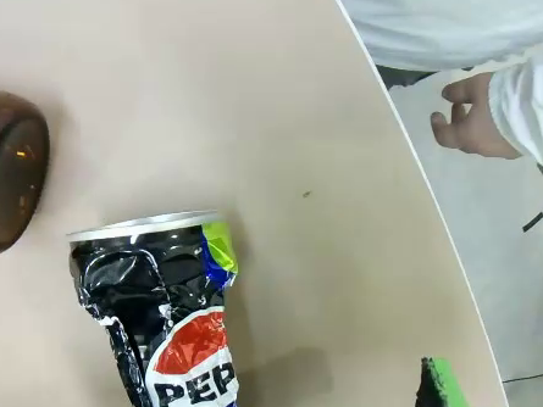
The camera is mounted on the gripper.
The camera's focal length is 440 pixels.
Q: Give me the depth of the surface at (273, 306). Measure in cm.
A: 17.0 centimeters.
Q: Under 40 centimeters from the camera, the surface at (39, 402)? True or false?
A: True.
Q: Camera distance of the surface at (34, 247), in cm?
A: 16.1 centimeters.
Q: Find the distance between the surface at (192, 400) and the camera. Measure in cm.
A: 13.2 centimeters.
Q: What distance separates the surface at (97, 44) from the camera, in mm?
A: 160 millimeters.
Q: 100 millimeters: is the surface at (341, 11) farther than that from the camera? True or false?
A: True.
